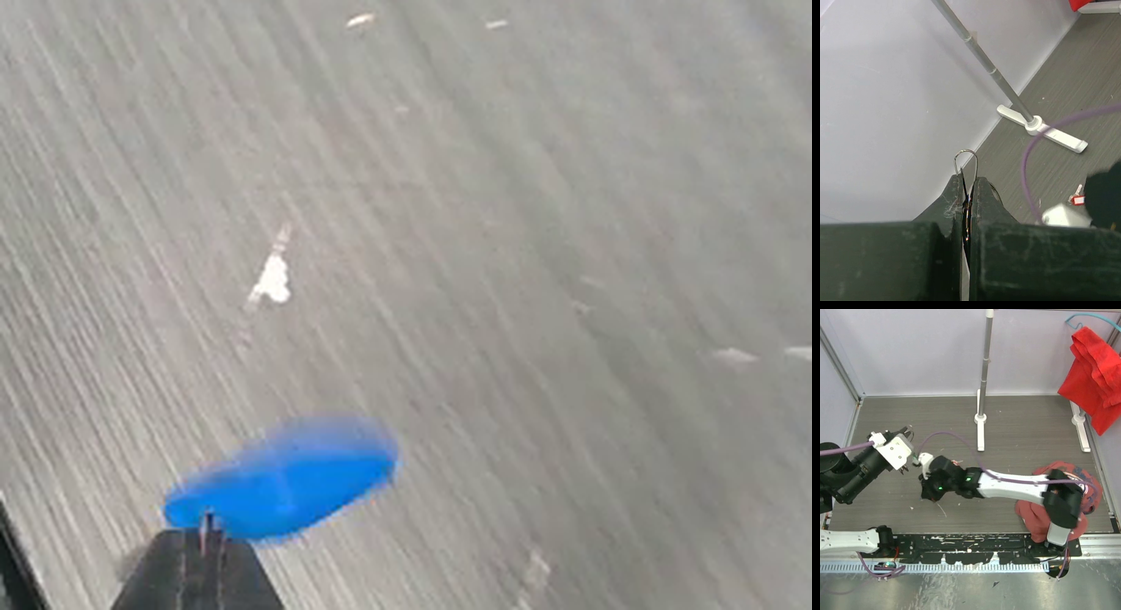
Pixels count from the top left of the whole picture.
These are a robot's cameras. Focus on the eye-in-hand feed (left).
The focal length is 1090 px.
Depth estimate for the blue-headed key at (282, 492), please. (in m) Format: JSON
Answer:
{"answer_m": 0.275}
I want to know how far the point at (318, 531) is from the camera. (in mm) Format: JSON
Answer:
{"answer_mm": 272}
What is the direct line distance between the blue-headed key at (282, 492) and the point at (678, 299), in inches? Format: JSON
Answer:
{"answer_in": 4.1}
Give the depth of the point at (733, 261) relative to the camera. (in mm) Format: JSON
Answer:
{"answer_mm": 263}
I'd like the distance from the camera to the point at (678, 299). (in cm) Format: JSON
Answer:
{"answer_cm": 26.5}
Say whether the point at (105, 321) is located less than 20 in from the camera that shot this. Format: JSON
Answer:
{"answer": true}
